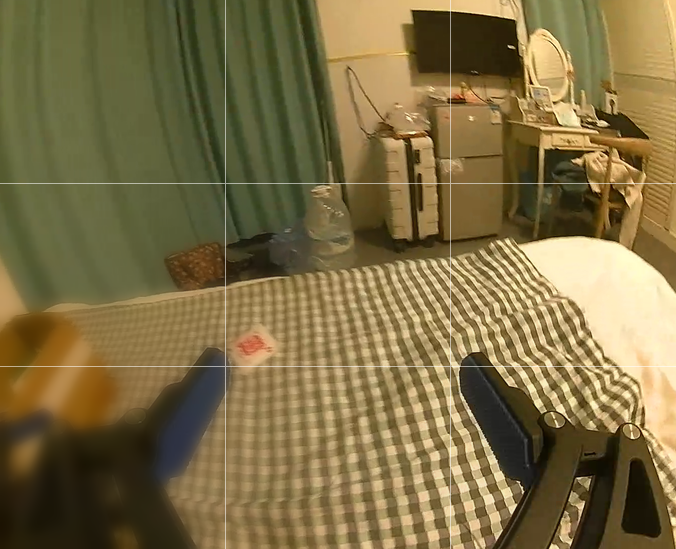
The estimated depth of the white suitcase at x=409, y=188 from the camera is 157 cm.
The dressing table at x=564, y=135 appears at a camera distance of 128 cm.
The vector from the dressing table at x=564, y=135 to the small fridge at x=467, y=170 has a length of 65 cm.
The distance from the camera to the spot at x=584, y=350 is 28 cm.
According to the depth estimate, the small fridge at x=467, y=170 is 150 cm from the camera.
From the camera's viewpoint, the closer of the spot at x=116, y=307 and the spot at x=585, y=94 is the spot at x=116, y=307.
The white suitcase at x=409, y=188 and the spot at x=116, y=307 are 145 cm apart.
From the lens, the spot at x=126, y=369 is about 39 cm away.
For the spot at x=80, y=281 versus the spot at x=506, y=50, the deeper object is the spot at x=506, y=50.
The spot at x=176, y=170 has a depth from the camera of 158 cm.
